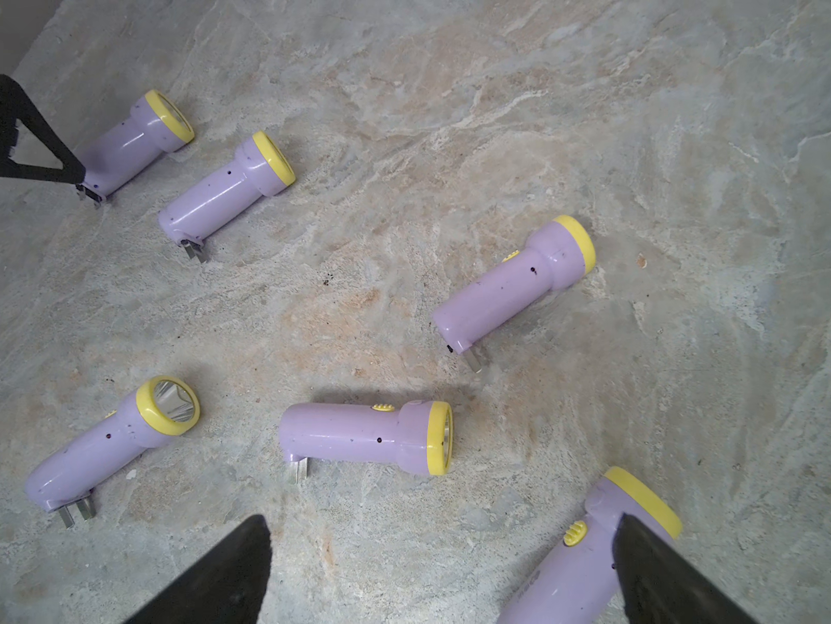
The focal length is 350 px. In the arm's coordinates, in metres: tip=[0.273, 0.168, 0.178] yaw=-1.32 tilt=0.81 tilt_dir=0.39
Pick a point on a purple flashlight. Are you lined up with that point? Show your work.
Purple flashlight: at (557, 256)
Spot straight below the gripper: (469, 487)
Error right in the image ≈ 0.068 m
Error up in the image ≈ 0.145 m
Image right, in the arm's axes = (cos(yaw), sin(yaw)) = (cos(-1.32), sin(-1.32)) = (0.248, -0.969)
Image up, in the arm's axes = (-sin(yaw), cos(yaw)) = (0.969, 0.248)
Move = error right · image right + error up · image up = 0.068 · (0.248, -0.969) + 0.145 · (0.969, 0.248) = (0.157, -0.030) m
New position = tip + move = (0.273, 0.168) + (0.157, -0.030) = (0.430, 0.138) m
Distance to move = √(0.157² + (-0.030)²) = 0.160 m
Lined up (within 0.02 m)? 0.160 ≥ 0.02, so no
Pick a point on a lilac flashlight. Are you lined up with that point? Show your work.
Lilac flashlight: at (259, 174)
Spot straight below the gripper: (469, 487)
Error right in the image ≈ -0.181 m
Error up in the image ≈ 0.241 m
Image right, in the arm's axes = (cos(yaw), sin(yaw)) = (cos(-1.32), sin(-1.32)) = (0.248, -0.969)
Image up, in the arm's axes = (-sin(yaw), cos(yaw)) = (0.969, 0.248)
Move = error right · image right + error up · image up = -0.181 · (0.248, -0.969) + 0.241 · (0.969, 0.248) = (0.189, 0.235) m
New position = tip + move = (0.273, 0.168) + (0.189, 0.235) = (0.462, 0.403) m
Distance to move = √(0.189² + 0.235²) = 0.302 m
Lined up (within 0.02 m)? 0.302 ≥ 0.02, so no
